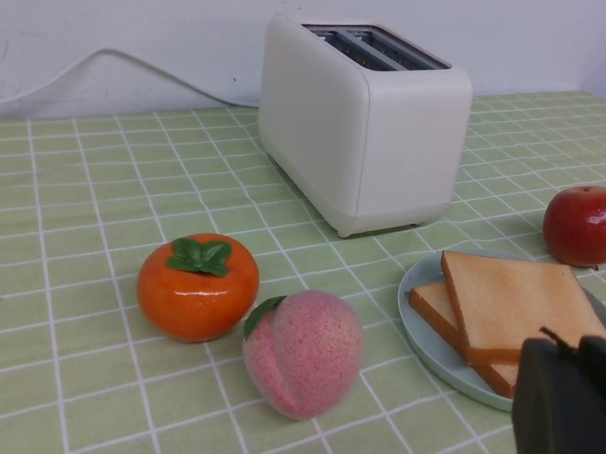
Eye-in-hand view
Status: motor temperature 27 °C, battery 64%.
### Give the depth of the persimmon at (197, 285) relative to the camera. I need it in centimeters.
38.2

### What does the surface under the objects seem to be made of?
Green tiles with pale grout

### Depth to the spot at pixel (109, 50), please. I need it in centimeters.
69.3

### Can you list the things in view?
There is a white toaster, a persimmon, a peach, a red apple and a plate with two slices of bread on a tiled counter.

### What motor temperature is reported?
27 °C

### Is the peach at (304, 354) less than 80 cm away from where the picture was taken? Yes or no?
yes

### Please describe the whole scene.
A white toaster stands at the back of a green tiled counter, with a pale cord running along the wall behind. In front of it are an orange persimmon and a pink peach, and to the right are a plate of sliced bread and a red apple. Part of a dark gripper shows at the lower right.

